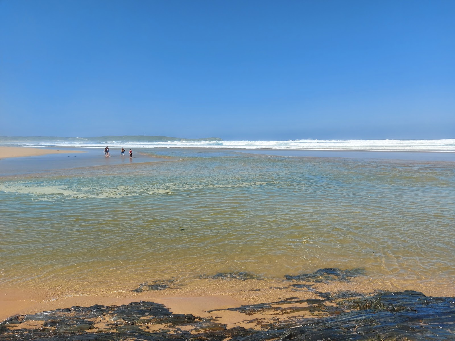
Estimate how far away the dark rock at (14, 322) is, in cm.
277.7
